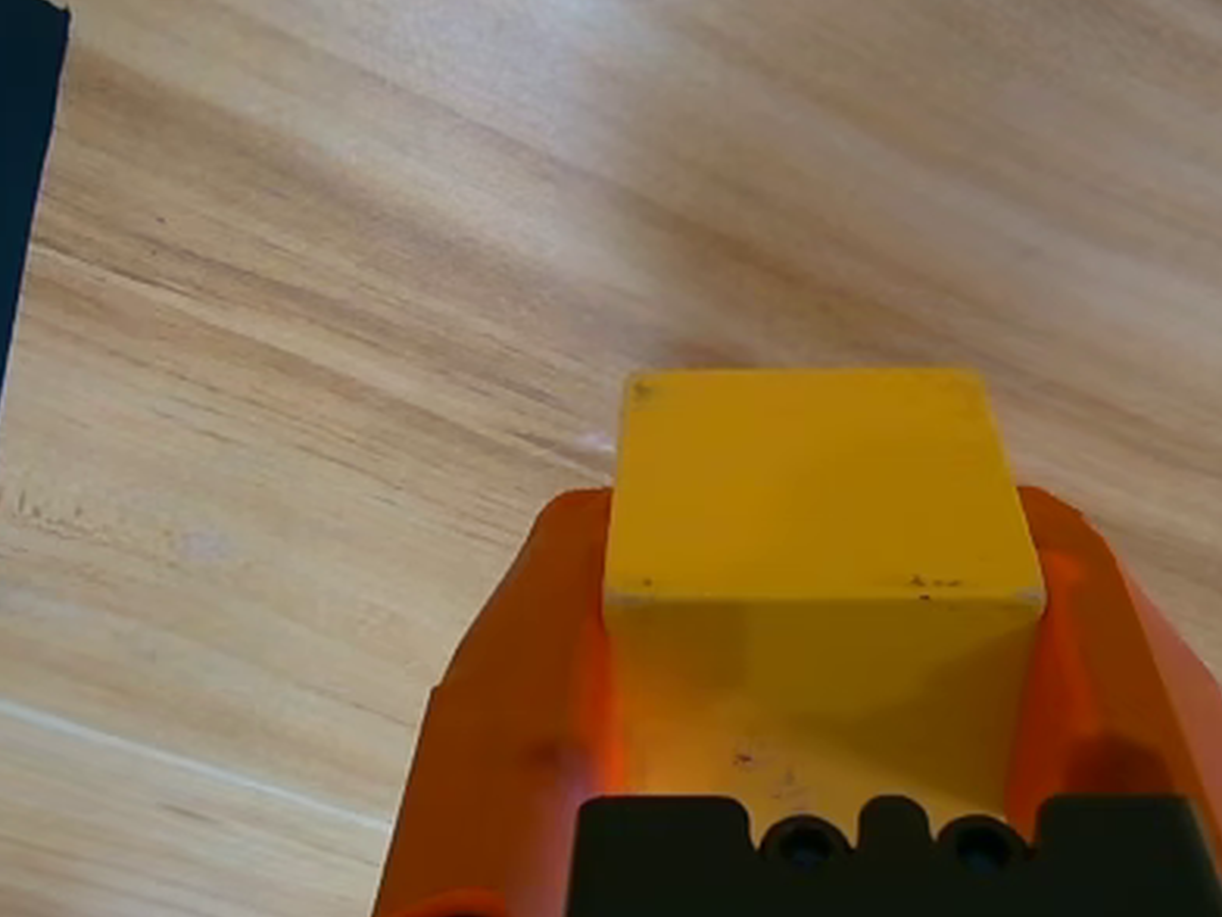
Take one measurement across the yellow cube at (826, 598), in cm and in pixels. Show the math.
Physical size ≈ 4.2 cm
Endpoints: (606, 598), (1042, 598)
Size in the image = 1042 - 606 = 436 px
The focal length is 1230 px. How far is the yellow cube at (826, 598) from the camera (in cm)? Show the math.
Distance = focal length · physical size / size in the image = 1230 · 4.2 / 436 = 11.8 cm
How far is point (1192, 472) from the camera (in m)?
0.19
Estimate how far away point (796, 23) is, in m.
0.16
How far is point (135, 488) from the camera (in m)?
0.20
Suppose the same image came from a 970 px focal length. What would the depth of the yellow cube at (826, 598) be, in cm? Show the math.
Distance = focal length · physical size / size in the image = 970 · 4.2 / 436 = 9.3 cm
